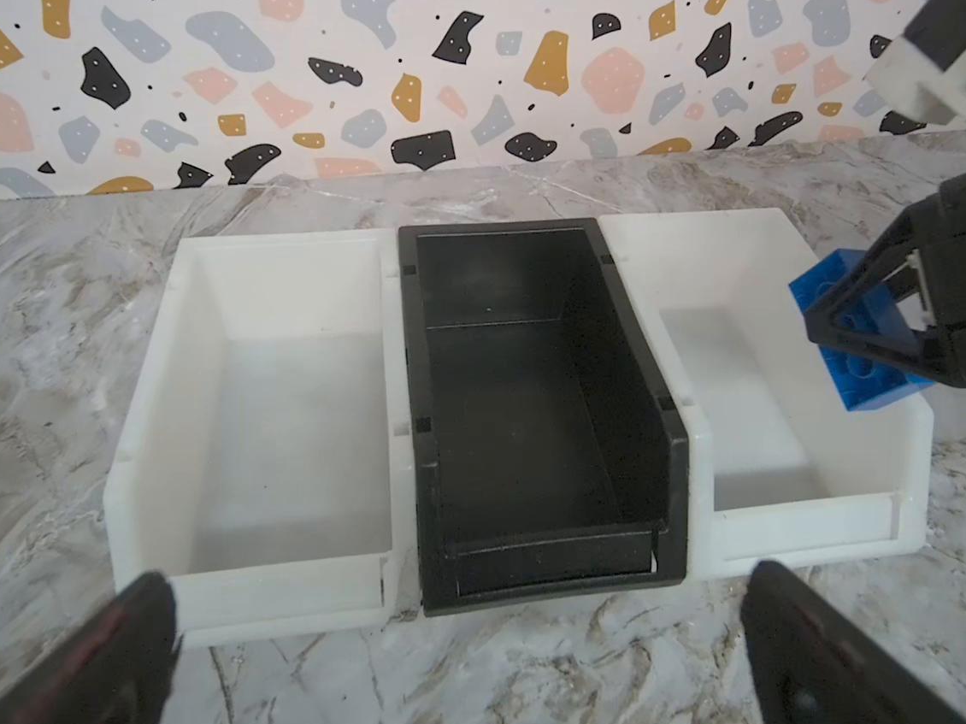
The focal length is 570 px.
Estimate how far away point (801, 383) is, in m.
0.334
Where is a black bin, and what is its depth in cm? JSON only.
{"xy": [550, 441], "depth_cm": 33.0}
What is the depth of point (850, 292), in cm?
25.5
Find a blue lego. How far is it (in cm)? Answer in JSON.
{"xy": [874, 385], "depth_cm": 25.7}
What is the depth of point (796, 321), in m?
0.335
